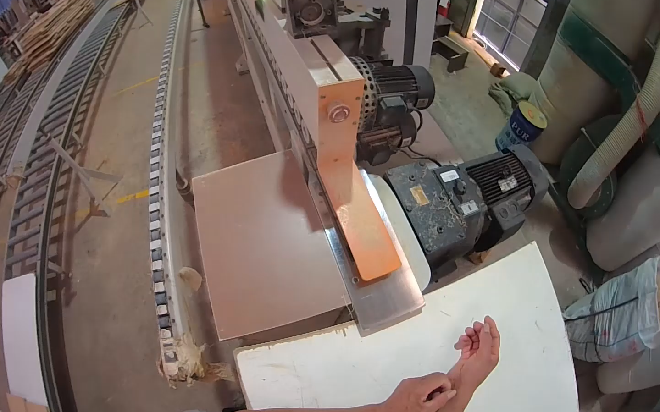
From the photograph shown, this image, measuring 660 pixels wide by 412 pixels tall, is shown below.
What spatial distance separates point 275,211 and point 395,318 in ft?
1.085

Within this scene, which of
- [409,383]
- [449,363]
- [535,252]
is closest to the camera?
[409,383]

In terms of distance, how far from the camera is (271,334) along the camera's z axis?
1.601ft

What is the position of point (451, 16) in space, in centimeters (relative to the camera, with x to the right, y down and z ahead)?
(180.8, -264.8, 308.8)

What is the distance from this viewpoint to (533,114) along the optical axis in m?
1.668

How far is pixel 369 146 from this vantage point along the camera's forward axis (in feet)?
2.446

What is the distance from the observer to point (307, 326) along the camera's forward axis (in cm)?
49.7

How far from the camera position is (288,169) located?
2.148 feet

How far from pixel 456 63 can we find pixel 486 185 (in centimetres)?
252.3

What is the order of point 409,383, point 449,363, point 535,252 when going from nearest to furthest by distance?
1. point 409,383
2. point 449,363
3. point 535,252

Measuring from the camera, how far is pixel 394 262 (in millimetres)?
519

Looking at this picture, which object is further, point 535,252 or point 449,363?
point 535,252

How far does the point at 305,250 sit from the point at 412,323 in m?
0.261

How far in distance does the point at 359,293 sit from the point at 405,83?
480 mm

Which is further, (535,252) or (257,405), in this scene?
(535,252)

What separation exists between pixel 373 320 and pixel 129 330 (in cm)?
152.6

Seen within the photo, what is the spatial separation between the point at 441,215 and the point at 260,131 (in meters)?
1.570

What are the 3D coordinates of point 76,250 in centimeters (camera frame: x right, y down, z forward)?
(-184.7, 35.4, 144.6)

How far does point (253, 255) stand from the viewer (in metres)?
0.541

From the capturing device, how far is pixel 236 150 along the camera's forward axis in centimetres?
180.2

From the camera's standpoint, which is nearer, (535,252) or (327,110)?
(327,110)

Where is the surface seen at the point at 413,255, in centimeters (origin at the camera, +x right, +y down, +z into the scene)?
(17.4, 10.3, 56.5)

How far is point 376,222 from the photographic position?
558mm
